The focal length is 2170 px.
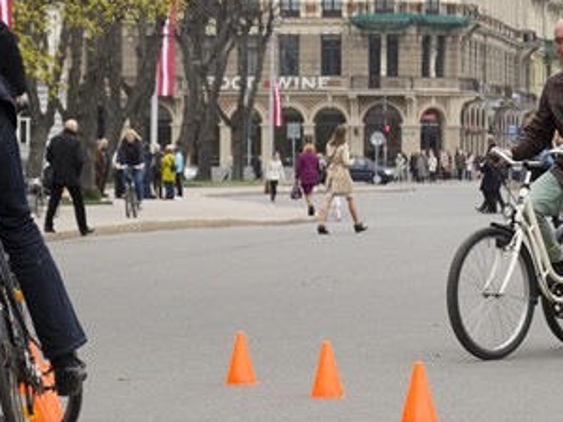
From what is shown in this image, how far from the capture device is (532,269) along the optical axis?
39.3 ft

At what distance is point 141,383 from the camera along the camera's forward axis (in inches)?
422

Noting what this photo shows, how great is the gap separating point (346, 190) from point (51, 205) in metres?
4.76

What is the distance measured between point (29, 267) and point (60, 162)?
22.8 m

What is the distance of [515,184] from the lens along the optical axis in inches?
1960

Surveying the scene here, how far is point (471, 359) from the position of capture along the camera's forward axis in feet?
39.1

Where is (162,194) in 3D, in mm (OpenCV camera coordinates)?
(-3086, -437, 56164)

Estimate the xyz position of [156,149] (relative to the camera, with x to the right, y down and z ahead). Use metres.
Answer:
(-3.39, -1.68, 58.86)

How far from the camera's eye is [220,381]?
1084cm

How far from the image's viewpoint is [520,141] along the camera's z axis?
1251 centimetres

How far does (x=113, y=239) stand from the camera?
3078 centimetres

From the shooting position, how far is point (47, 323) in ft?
25.2

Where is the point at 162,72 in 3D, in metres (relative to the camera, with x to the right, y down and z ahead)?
(-3.21, -3.74, 58.34)

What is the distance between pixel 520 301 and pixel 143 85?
49361mm

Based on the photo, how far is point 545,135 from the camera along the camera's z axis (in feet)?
41.7
